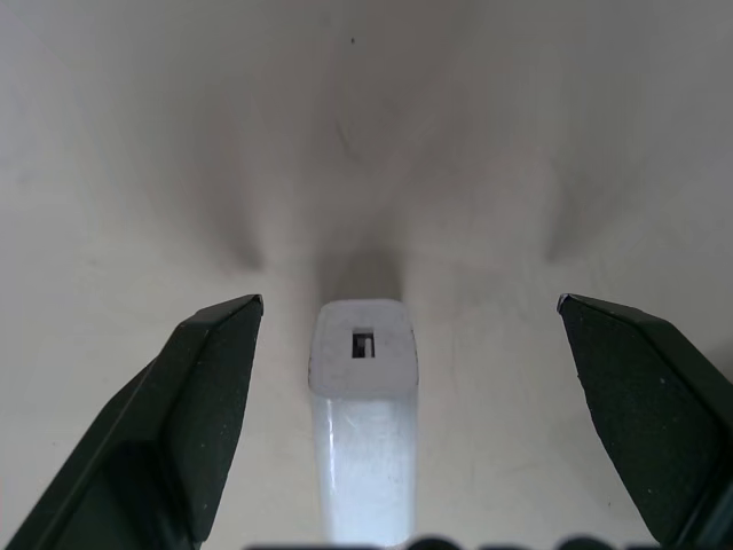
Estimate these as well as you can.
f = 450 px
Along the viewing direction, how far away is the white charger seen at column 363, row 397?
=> That's 0.091 m.
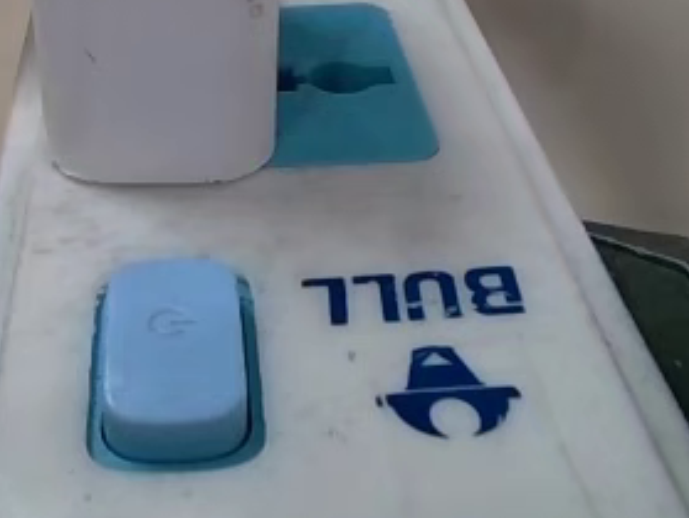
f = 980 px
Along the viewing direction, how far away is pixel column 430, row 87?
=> That's 0.109 m.
